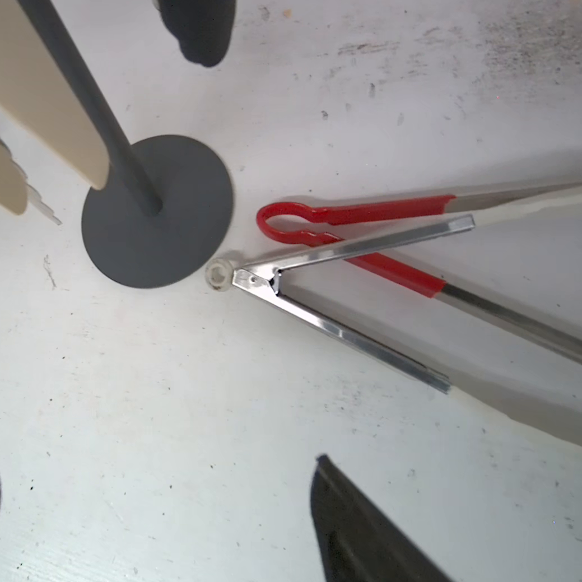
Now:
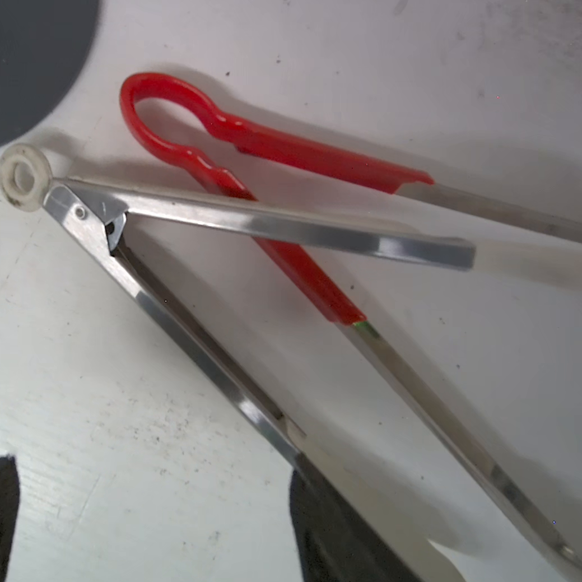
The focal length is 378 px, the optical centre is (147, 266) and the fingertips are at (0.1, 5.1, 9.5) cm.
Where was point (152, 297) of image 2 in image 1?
[308, 314]
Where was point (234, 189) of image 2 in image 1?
[333, 240]
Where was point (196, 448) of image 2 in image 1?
[372, 409]
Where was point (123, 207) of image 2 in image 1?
[275, 269]
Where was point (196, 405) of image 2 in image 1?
[361, 380]
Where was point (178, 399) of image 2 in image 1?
[347, 378]
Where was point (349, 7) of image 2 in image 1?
[369, 132]
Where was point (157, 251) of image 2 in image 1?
[304, 293]
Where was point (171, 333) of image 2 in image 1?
[328, 333]
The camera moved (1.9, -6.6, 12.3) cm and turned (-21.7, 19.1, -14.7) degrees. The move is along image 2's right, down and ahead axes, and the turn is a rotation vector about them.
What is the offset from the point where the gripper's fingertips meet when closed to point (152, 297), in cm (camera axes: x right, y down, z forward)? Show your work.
Same point in image 1: (308, 314)
Lens distortion: small
Without the rotation = (308, 314) rotated by (21.7, -19.1, 14.7) degrees = (176, 192)
Parallax in y = 192 - 297 = -105 px
Pixels from centre = 192 - 266 = -74 px
Depth = (focal length * move down - pixels from centre * move ahead) / parallax = (378 * (-6.6) - (-74) * 12.3) / (-105) = (-2494.8 - (-910.2)) / (-105) = -1584.6 / (-105) = 15.1 cm
Right of the camera = (x - centre x) * depth / focal length = (152 - 147) * 15.1 / 378 = 0.2 cm
Down from the camera = (y - centre y) * depth / focal length = (297 - 266) * 15.1 / 378 = 1.2 cm
Offset = (right, down, depth) - fingertips = (0.2, 1.2, 15.1) - (0.1, 5.1, 9.5) = (0.1, -3.9, 5.6) cm
Between the fingers? no
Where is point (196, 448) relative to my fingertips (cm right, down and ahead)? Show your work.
Same point in image 1: (372, 409)
Lens distortion: small
Without the rotation = (372, 409) rotated by (21.7, -19.1, 14.7) degrees = (197, 281)
Parallax in y = 281 - 448 = -167 px
Pixels from centre = 281 - 266 = 15 px
Depth = (focal length * move down - pixels from centre * move ahead) / parallax = (378 * (-6.6) - 15 * 12.3) / (-167) = (-2494.8 - 184.5) / (-167) = -2679.3 / (-167) = 16.0 cm
Right of the camera ~ 2.1 cm
Down from the camera ~ 7.2 cm
Offset = (right, down, depth) - fingertips = (2.1, 7.2, 16.0) - (0.1, 5.1, 9.5) = (2.0, 2.1, 6.5) cm
Between the fingers? no
